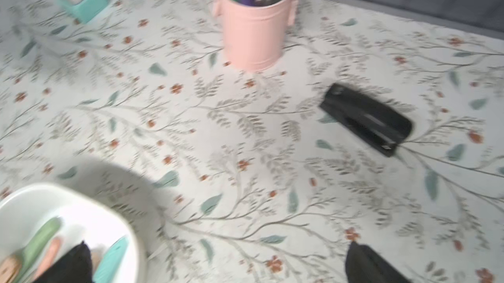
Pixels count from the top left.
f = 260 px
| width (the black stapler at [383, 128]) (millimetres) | 48 |
